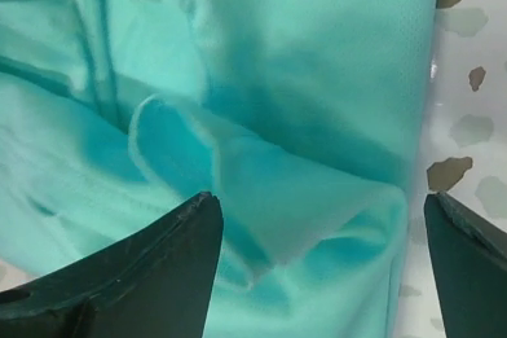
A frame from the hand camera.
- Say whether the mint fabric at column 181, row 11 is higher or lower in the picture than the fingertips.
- higher
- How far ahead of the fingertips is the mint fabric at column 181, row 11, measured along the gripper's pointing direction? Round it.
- 3 inches
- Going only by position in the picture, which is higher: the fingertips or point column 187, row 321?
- the fingertips
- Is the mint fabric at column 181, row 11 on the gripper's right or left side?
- left
